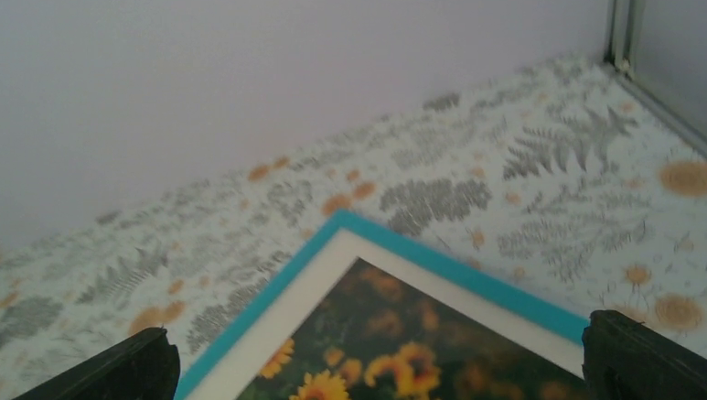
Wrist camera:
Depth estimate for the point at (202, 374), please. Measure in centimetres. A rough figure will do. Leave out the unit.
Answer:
38
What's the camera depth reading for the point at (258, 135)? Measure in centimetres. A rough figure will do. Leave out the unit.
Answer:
61
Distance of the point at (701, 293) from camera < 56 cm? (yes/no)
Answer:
yes
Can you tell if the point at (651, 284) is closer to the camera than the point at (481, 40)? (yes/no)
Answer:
yes
